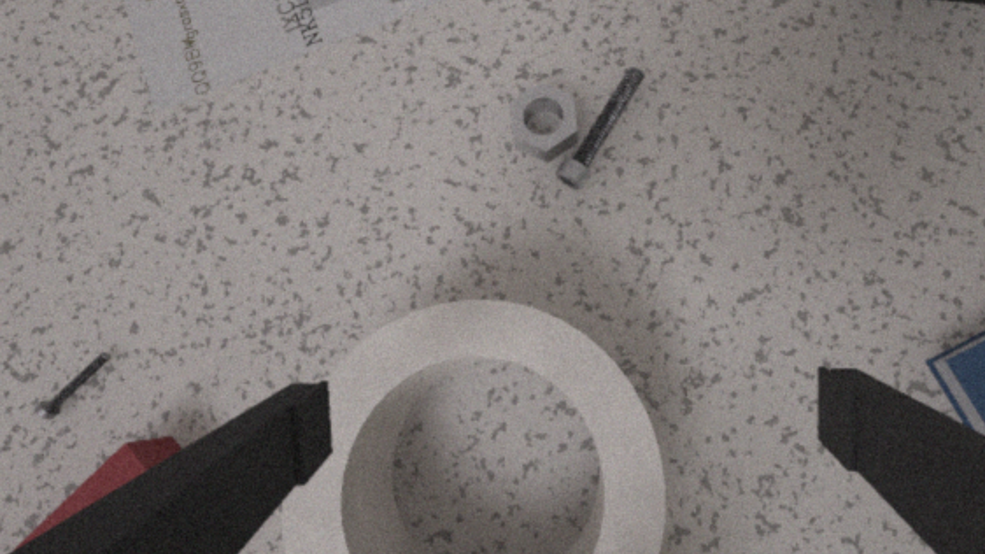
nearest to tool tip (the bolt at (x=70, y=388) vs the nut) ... The nut.
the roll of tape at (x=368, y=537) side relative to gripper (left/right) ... Left.
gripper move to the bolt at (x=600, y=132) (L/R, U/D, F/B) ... 1.2 cm to the right / 6.8 cm up / 11.4 cm forward.
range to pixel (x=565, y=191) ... 24.3 cm.
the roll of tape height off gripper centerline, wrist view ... 6.1 cm down.
